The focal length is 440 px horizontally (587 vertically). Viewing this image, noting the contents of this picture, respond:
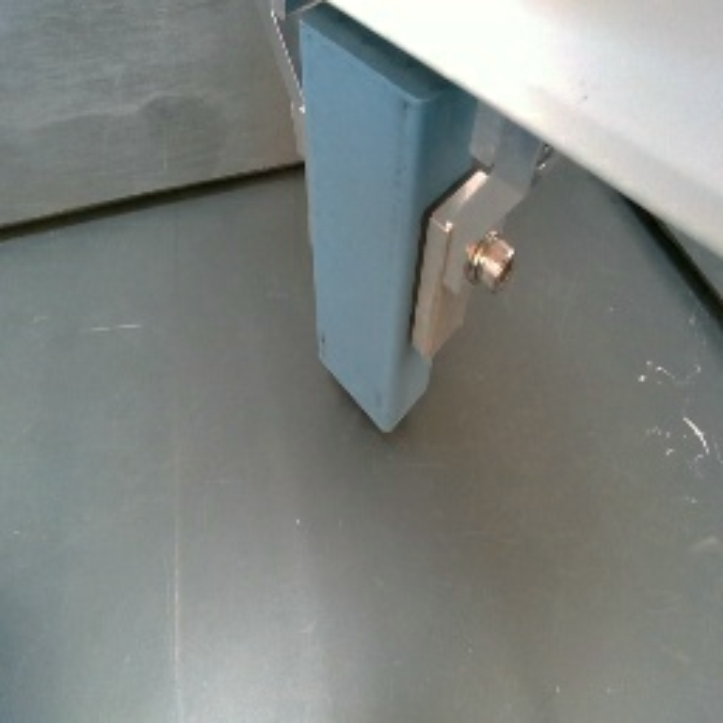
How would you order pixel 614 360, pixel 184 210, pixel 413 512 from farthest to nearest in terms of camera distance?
1. pixel 184 210
2. pixel 614 360
3. pixel 413 512

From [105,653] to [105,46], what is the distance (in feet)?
0.74

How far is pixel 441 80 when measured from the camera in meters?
0.09

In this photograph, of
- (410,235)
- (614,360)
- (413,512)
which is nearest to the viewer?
(410,235)

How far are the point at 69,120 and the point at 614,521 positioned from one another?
11.76 inches

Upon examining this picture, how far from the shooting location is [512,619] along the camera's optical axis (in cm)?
14.8

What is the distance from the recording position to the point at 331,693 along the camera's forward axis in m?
0.14

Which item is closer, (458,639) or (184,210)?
(458,639)

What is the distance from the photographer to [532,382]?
0.637ft

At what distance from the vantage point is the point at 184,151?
25.0cm

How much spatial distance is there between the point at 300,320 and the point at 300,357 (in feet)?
0.06

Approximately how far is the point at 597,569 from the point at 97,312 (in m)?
0.23

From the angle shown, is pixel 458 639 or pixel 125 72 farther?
pixel 125 72

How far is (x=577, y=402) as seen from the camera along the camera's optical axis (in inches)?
7.43

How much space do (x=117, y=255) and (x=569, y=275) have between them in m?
0.24

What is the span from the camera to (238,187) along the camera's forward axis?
26.4cm

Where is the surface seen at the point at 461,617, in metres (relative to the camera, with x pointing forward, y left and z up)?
(0.149, -0.037, -0.064)

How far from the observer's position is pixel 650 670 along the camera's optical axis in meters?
0.14

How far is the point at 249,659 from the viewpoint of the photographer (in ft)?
0.47

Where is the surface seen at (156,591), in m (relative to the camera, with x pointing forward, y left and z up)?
(0.155, 0.069, -0.060)

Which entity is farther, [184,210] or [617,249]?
[184,210]

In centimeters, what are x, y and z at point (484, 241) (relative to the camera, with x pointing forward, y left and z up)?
(10.9, -3.2, 2.3)

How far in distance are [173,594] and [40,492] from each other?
67 millimetres
